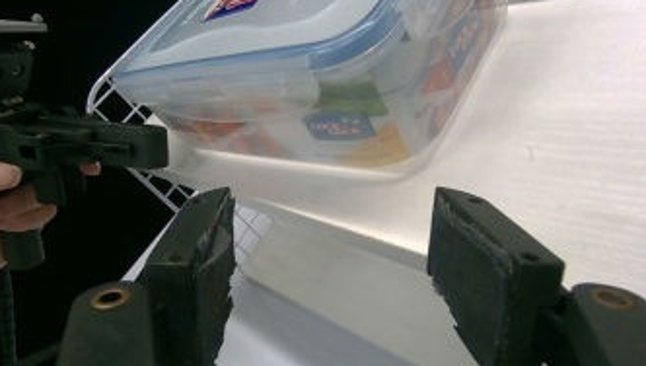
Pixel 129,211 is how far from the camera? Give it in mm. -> 1100
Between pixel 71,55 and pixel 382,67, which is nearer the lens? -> pixel 382,67
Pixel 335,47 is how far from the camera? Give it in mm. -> 136
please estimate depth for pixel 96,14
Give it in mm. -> 1019
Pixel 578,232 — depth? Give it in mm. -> 130
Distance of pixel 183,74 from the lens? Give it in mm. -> 188
